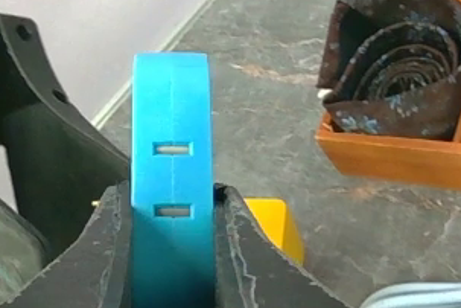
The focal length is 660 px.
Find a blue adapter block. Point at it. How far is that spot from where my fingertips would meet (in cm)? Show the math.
Where the fingertips would meet: pixel (178, 200), depth ≈ 15.0 cm
Blue adapter block: pixel (172, 180), depth ≈ 13.1 cm
Ahead = object depth - fingertip depth = 13.1 - 15.0 = -1.9 cm
Right of the fingertips ≈ -0.1 cm
Down from the fingertips ≈ -0.6 cm
Total distance = sqrt(ahead^2 + right^2 + down^2) = sqrt((-1.9)^2 + (-0.1)^2 + (-0.6)^2) = 2.0 cm
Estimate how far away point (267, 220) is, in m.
0.36
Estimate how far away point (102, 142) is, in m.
0.22
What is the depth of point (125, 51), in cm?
70.9
